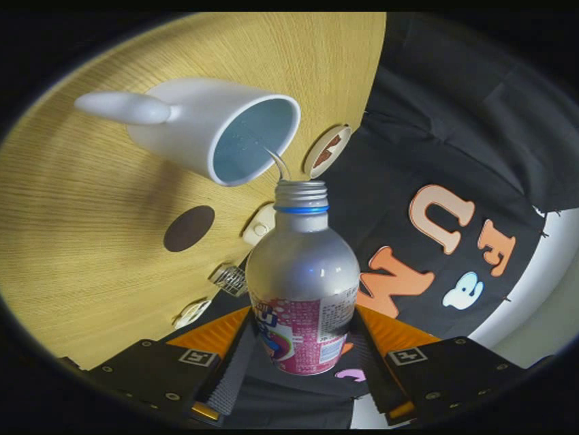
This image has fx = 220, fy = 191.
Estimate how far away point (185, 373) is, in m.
0.056
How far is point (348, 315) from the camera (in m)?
0.122
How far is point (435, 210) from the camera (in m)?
0.751
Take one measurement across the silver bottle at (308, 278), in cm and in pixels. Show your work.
Real size ≈ 6.3 cm
Opposite edges: (246, 264), (357, 289)
Size in the image = sqrt((357 - 246)^2 + (289 - 264)^2) = 114 px
